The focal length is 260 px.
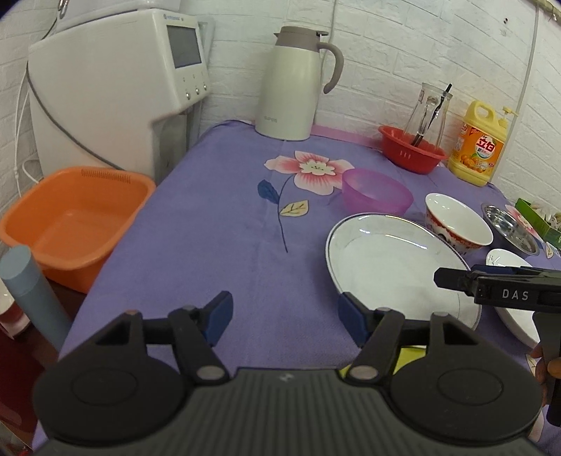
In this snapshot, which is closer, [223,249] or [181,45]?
[223,249]

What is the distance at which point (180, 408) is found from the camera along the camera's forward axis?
45 mm

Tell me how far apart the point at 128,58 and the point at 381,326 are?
0.534 metres

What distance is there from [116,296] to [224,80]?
1.945ft

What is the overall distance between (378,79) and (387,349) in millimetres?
687

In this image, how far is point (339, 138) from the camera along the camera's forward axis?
616 millimetres

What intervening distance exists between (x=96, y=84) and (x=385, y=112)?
27.43 inches

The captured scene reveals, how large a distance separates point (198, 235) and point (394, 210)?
0.226 meters

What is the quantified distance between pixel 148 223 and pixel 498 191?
913 mm

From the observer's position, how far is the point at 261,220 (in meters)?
0.295

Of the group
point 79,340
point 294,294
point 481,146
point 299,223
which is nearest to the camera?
point 79,340

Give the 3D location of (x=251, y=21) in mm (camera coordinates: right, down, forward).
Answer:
(-93, -515, 477)

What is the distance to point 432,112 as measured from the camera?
1.558 feet

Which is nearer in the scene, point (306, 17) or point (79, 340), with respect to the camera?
point (79, 340)

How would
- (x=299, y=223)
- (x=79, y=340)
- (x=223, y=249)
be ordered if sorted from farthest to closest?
1. (x=299, y=223)
2. (x=223, y=249)
3. (x=79, y=340)

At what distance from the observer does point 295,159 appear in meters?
0.458

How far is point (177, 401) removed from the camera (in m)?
0.046

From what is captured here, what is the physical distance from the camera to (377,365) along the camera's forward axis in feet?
0.206

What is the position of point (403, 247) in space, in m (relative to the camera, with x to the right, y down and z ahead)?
(0.130, 0.016, 0.281)

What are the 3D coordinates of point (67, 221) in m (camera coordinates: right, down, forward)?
(-0.519, -0.028, 0.446)

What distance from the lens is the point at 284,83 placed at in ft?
1.542

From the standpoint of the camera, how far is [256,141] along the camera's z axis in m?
0.502

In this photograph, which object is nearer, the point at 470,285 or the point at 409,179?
the point at 470,285
